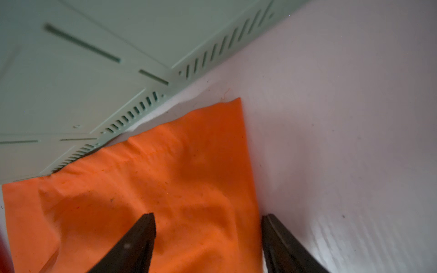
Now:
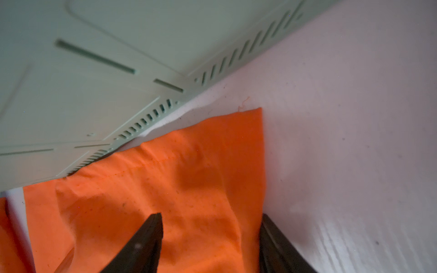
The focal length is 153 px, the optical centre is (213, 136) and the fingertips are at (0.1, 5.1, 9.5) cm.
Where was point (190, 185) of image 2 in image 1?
[178, 175]
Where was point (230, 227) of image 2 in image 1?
[217, 215]
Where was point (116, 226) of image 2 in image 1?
[104, 221]
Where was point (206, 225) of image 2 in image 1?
[193, 214]
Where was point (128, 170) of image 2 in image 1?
[116, 164]
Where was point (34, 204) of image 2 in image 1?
[15, 207]
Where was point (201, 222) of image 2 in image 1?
[188, 212]
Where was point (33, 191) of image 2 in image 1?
[14, 192]
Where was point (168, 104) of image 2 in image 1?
[154, 97]
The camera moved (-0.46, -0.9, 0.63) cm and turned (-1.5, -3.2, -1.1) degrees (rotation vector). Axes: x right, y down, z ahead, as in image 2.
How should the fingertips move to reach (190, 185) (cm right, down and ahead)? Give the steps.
Match in image 1: (178, 175)
Lens distortion: small
Corrected for the turn = (178, 175) rotated by (1.5, 3.2, 1.1) degrees = (186, 170)
Shift in y = 170 - 185 = -15 px
Pixels from centre = 170 - 136 = 34 px
Depth = (focal length × move down - pixels from centre × move ahead) / shift = (153 × (-0.9) - 34 × 0.63) / (-15) = (-137.7 - 21.42) / (-15) = -159.12 / (-15) = 10.6 cm
Right of the camera ≈ -1.6 cm
Down from the camera ≈ 3.1 cm
From the fingertips = (right, down, depth) - fingertips = (-1.6, 3.1, 10.6) - (0.1, 5.1, 9.5) = (-1.7, -2.0, 1.1) cm
Would closing now pinch that exact spot? no
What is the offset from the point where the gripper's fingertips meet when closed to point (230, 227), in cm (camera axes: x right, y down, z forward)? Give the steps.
Match in image 1: (217, 215)
Lens distortion: small, but non-square pixels can throw off triangulation
Depth ≈ 10.0 cm
Right of the camera ≈ 1.1 cm
Down from the camera ≈ 5.5 cm
From the fingertips = (right, down, depth) - fingertips = (1.1, 5.5, 10.0) - (0.1, 5.1, 9.5) = (1.0, 0.4, 0.5) cm
Would closing now pinch that exact spot? yes
